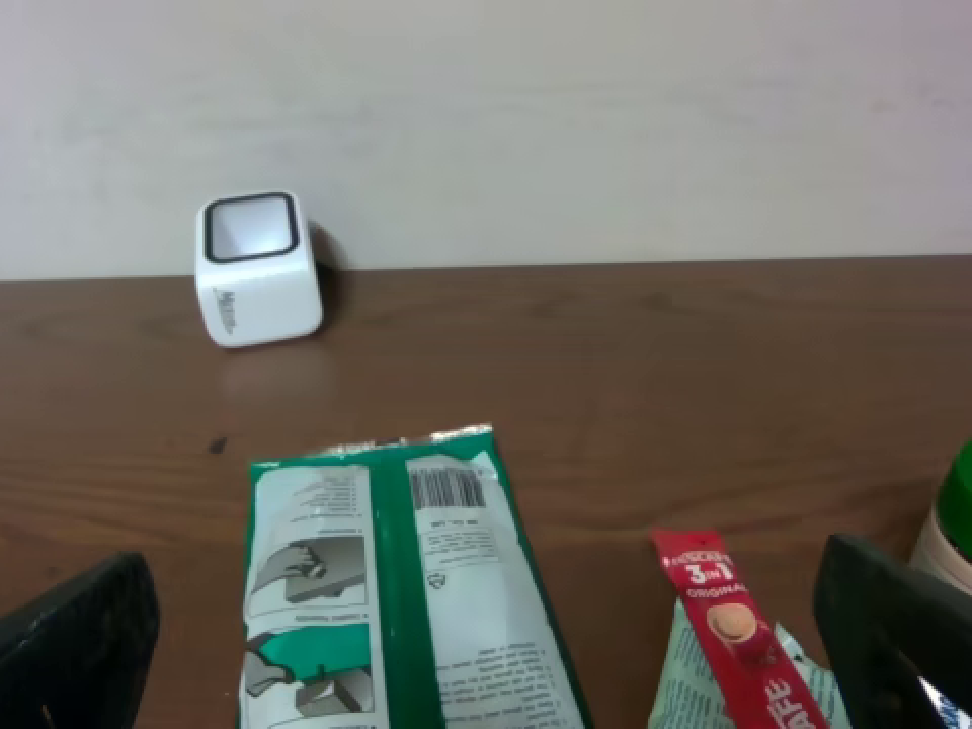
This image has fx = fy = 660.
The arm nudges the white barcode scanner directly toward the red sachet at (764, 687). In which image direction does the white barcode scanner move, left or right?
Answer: Right
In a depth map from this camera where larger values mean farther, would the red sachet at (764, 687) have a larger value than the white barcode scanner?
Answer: No
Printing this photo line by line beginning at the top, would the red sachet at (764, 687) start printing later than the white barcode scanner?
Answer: Yes
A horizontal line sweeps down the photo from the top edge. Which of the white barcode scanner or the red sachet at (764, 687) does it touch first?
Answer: The white barcode scanner
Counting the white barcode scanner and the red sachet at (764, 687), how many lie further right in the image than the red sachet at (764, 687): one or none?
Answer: None
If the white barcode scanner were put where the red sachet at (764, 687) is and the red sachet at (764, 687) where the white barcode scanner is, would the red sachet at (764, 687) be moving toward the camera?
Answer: No
